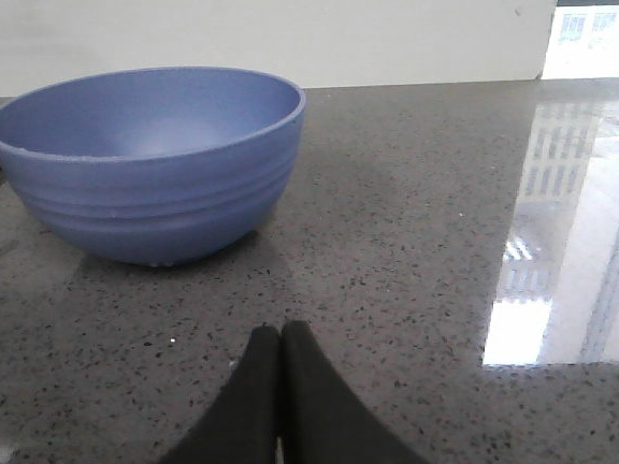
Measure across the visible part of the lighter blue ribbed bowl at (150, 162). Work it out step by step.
Real span: about 11.6 cm
Opposite edges: (5, 172), (294, 162)
Apparent span = sqrt((294 - 5)^2 + (172 - 162)^2) = 289 px
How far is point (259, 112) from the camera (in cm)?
29.5
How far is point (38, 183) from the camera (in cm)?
18.7
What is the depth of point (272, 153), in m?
0.211
